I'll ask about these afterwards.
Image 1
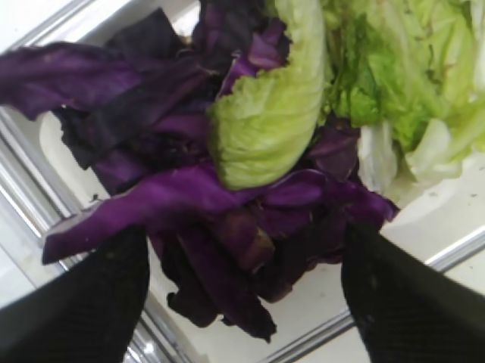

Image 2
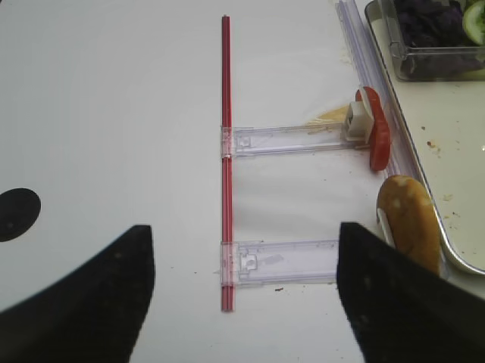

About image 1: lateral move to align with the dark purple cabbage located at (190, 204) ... left: 1.9 cm
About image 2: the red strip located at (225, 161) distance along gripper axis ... 26.8 cm
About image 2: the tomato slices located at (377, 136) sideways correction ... right: 13.0 cm
